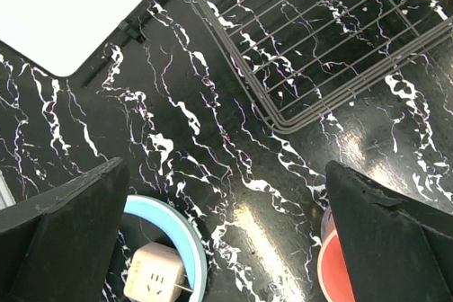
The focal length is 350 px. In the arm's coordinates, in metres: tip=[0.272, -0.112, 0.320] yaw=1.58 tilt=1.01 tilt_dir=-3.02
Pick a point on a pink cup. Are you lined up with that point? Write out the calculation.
Pink cup: at (340, 278)
Going straight down, the gripper lands at: (271, 166)
Gap right in the image ≈ 0.063 m
Gap up in the image ≈ -0.087 m
Image right, in the arm's axes = (cos(yaw), sin(yaw)) = (cos(1.58), sin(1.58)) = (-0.009, 1.000)
Image up, in the arm's axes = (-sin(yaw), cos(yaw)) = (-1.000, -0.009)
Move = gap right × image right + gap up × image up = 0.063 × (-0.009, 1.000) + (-0.087) × (-1.000, -0.009) = (0.086, 0.064) m
Goal = tip + move = (0.272, -0.112) + (0.086, 0.064) = (0.358, -0.048) m
Distance to move = √(0.086² + 0.064²) = 0.107 m
Lined up (within 0.02 m)? 0.107 ≥ 0.02, so no
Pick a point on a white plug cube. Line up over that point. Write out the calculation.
White plug cube: at (153, 276)
Going straight down, the gripper lands at: (271, 166)
Gap right in the image ≈ -0.133 m
Gap up in the image ≈ -0.128 m
Image right, in the arm's axes = (cos(yaw), sin(yaw)) = (cos(1.58), sin(1.58)) = (-0.009, 1.000)
Image up, in the arm's axes = (-sin(yaw), cos(yaw)) = (-1.000, -0.009)
Move = gap right × image right + gap up × image up = -0.133 × (-0.009, 1.000) + (-0.128) × (-1.000, -0.009) = (0.129, -0.132) m
Goal = tip + move = (0.272, -0.112) + (0.129, -0.132) = (0.401, -0.244) m
Distance to move = √(0.129² + (-0.132)²) = 0.185 m
Lined up before the move (within 0.02 m)? 0.185 ≥ 0.02, so no
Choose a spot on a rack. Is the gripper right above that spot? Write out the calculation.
Rack: at (330, 16)
Going straight down, the gripper lands at: (271, 166)
Gap right in the image ≈ 0.078 m
Gap up in the image ≈ 0.197 m
Image right, in the arm's axes = (cos(yaw), sin(yaw)) = (cos(1.58), sin(1.58)) = (-0.009, 1.000)
Image up, in the arm's axes = (-sin(yaw), cos(yaw)) = (-1.000, -0.009)
Move = gap right × image right + gap up × image up = 0.078 × (-0.009, 1.000) + 0.197 × (-1.000, -0.009) = (-0.198, 0.076) m
Goal = tip + move = (0.272, -0.112) + (-0.198, 0.076) = (0.074, -0.036) m
Distance to move = √((-0.198)² + 0.076²) = 0.212 m
Lined up (within 0.02 m)? 0.212 ≥ 0.02, so no
